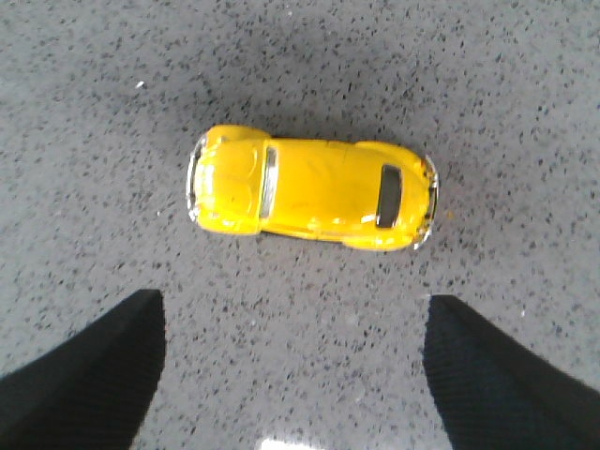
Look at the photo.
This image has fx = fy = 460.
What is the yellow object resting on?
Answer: A speckled grey surface
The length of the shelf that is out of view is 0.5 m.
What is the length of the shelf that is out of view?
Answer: The shelf is 0.5 m long.
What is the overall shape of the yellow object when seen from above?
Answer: A rounded oblong
Report the depth value at the yellow beetle located at 315,191. (Unit: cm)
Answer: approx. 18.3 cm
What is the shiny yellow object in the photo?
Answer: The shiny yellow object is a toy car.
